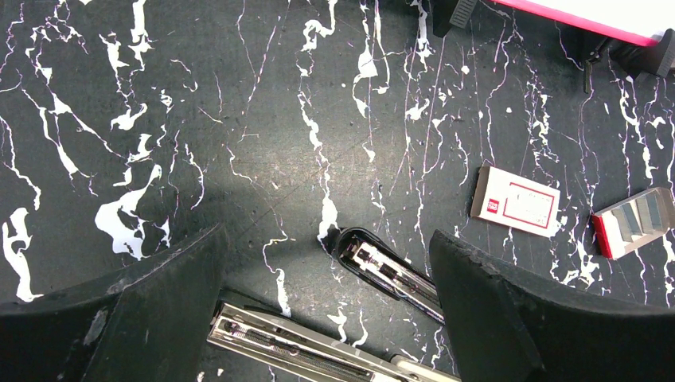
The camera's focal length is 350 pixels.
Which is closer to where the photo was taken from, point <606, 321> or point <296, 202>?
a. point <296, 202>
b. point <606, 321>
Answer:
b
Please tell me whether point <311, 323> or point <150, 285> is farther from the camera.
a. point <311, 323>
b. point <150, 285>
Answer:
a
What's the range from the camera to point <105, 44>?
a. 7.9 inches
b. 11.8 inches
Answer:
a
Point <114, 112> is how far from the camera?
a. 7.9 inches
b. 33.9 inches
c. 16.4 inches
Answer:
a
